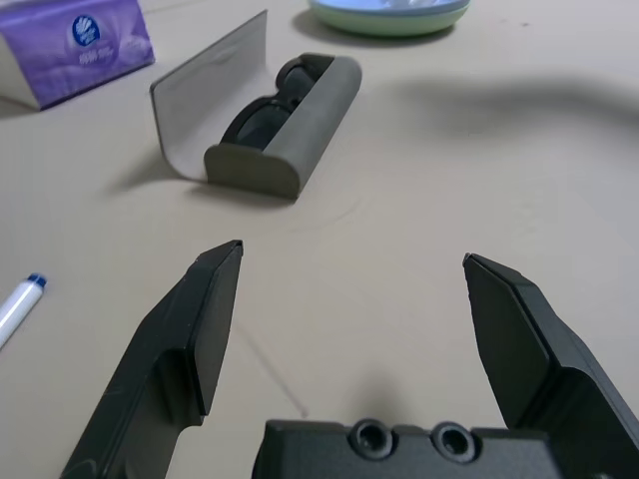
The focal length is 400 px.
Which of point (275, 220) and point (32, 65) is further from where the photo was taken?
point (32, 65)

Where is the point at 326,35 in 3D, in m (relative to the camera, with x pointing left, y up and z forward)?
(-0.008, 0.232, 0.438)

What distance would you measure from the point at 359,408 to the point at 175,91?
196mm

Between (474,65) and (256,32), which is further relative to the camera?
(474,65)

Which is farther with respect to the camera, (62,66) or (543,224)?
(62,66)

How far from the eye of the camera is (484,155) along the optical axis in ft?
0.866

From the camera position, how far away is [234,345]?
0.160m

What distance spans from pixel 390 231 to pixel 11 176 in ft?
0.781

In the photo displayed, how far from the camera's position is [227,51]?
268mm

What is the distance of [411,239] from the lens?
0.205 m

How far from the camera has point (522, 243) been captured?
0.669 feet

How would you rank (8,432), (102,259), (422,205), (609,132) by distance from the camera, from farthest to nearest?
(609,132)
(422,205)
(102,259)
(8,432)

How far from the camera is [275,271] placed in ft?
0.620

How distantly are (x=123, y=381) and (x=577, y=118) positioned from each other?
351 mm

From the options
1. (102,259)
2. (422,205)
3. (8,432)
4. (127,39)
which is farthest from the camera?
(127,39)

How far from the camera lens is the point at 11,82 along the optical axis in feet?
0.981

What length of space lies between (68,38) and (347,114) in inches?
8.83

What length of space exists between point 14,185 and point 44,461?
18.2cm

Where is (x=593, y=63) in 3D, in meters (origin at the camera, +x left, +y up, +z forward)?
(-0.265, 0.173, 0.377)

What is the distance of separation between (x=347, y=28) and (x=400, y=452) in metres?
0.450

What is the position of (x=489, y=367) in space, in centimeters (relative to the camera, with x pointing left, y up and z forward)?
(-4.6, -3.4, 10.6)

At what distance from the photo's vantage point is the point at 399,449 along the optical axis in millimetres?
57

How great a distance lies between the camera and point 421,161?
258 millimetres
